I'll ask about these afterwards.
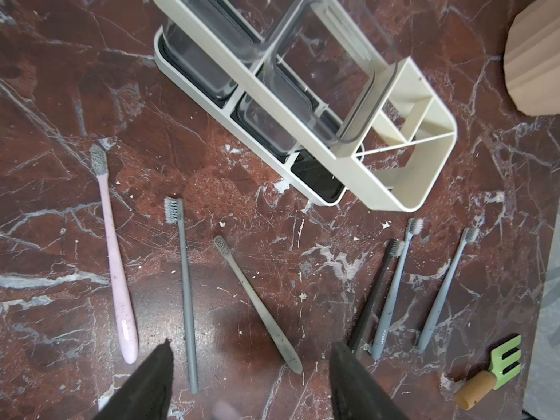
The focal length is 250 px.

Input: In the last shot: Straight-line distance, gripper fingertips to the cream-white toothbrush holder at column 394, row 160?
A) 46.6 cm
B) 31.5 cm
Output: B)
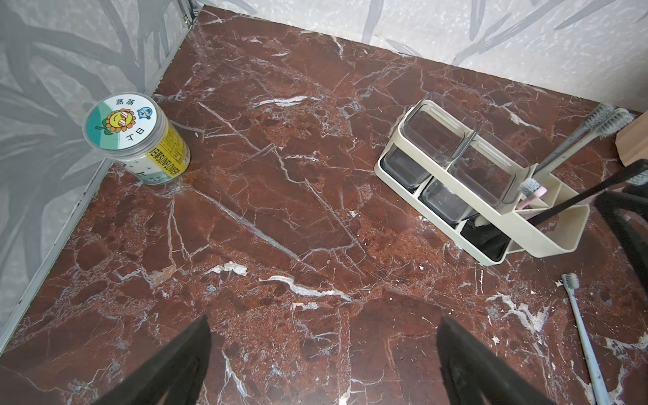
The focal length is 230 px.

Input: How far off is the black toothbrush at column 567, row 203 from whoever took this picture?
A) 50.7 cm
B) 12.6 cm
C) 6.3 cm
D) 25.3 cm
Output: D)
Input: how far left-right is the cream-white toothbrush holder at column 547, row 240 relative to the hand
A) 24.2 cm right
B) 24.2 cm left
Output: A)
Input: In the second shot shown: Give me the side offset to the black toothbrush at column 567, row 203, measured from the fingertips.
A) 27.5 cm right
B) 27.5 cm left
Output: A)
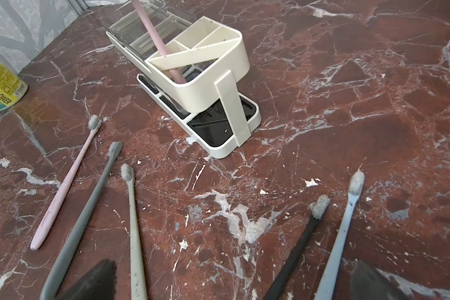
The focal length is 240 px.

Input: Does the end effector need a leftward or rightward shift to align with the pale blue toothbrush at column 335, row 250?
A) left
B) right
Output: B)
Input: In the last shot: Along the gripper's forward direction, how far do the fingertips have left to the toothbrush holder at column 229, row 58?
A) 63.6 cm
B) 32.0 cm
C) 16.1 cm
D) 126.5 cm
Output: C)
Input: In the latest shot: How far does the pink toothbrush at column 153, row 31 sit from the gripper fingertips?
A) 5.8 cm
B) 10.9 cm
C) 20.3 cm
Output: C)
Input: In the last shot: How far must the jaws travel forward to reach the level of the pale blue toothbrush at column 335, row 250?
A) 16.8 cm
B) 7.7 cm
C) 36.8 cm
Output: B)
